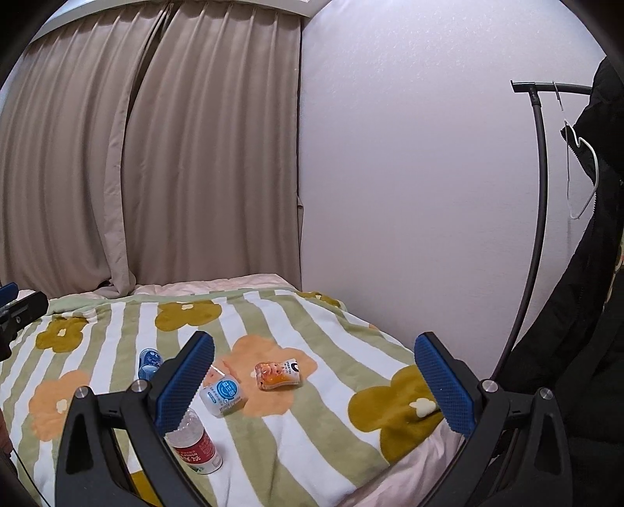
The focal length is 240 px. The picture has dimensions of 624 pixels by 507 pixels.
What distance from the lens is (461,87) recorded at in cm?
41.9

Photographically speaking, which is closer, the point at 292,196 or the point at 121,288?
the point at 121,288

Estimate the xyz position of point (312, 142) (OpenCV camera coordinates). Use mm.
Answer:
(6, -602, 1078)

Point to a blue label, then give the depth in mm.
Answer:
(224,394), 365 mm

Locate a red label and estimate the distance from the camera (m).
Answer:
(196, 448), 0.216 m

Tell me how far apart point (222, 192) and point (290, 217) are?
38.0cm

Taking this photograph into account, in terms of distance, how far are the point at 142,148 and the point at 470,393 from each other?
132.4cm

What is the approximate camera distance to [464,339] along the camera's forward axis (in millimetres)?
554

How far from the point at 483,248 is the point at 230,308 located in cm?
76.5

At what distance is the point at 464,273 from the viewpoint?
0.549 meters

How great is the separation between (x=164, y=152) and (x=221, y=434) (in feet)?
3.812

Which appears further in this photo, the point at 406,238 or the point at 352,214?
the point at 352,214

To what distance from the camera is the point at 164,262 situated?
3.427ft

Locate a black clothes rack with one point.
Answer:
[543,194]

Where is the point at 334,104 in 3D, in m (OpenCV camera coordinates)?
(0.104, -0.714, 0.890)

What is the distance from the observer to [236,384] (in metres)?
0.390

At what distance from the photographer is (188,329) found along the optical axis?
0.622m

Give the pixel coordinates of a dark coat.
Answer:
(585, 312)

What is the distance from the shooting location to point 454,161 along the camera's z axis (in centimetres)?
51.8

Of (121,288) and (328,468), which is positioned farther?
(121,288)

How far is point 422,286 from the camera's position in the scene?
26.72 inches
